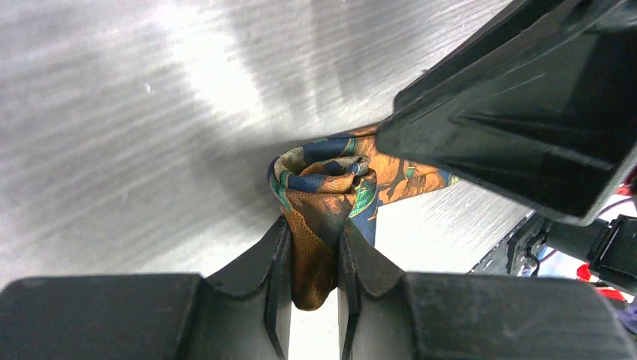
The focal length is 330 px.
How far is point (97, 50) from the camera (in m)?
0.10
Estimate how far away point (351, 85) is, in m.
0.17
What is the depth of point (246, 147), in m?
0.15
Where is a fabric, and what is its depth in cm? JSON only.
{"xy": [335, 179], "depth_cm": 12.0}
